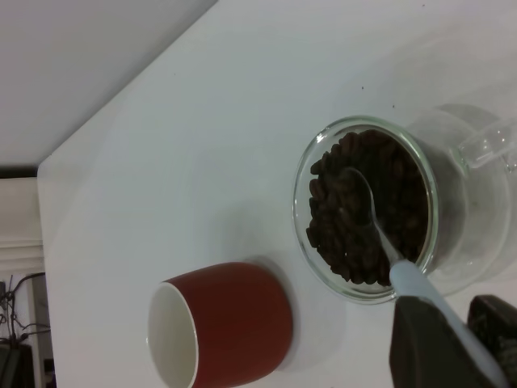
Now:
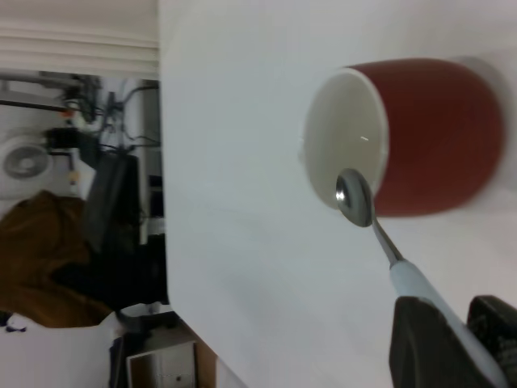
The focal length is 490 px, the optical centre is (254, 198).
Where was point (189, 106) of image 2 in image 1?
[73, 296]
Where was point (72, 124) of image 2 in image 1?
out of view
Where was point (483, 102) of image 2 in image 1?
[267, 293]
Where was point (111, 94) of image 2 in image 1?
[2, 284]
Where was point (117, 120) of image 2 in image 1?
[8, 309]
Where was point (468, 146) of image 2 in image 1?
[260, 328]
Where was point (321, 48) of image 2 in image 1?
[170, 248]
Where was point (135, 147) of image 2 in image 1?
[27, 335]
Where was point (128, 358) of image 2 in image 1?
out of view
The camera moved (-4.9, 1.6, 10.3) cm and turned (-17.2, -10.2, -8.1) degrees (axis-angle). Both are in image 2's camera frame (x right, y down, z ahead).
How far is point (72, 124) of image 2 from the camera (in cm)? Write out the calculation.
In image 1: out of view, so can't triangulate
Depth ≈ 241.9 cm
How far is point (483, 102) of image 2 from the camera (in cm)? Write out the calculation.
In image 1: (267, 293)
Lens distortion: small
Without the rotation = (267, 293) rotated by (17.2, 10.2, 8.1) degrees = (352, 152)
Parallax in x = 352 - 483 = -131 px
Pixels from centre = 352 - 254 = 98 px
Depth = (focal length · move right - pixels from centre · move ahead) / parallax = (490 · (-4.9) - 98 · 10.3) / (-131) = (-2401 - 1009.4) / (-131) = -3410.4 / (-131) = 26.0 cm
